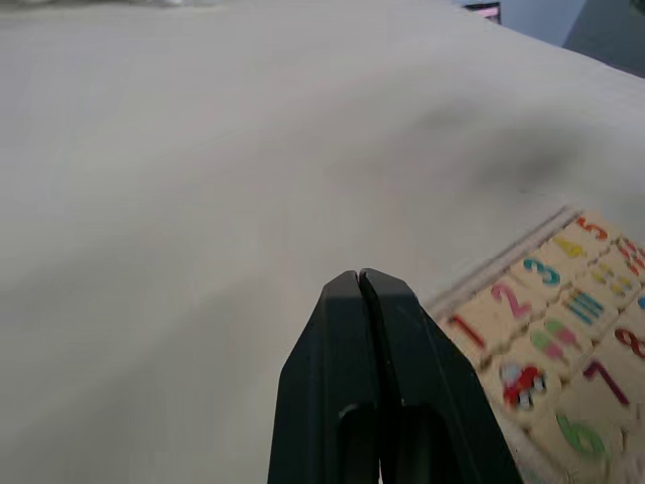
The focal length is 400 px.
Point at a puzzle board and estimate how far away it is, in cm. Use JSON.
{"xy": [547, 320], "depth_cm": 20.1}
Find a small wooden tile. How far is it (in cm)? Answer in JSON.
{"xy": [581, 312], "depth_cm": 20.8}
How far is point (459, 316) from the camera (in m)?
0.194
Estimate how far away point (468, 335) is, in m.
0.186
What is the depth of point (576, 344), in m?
0.193
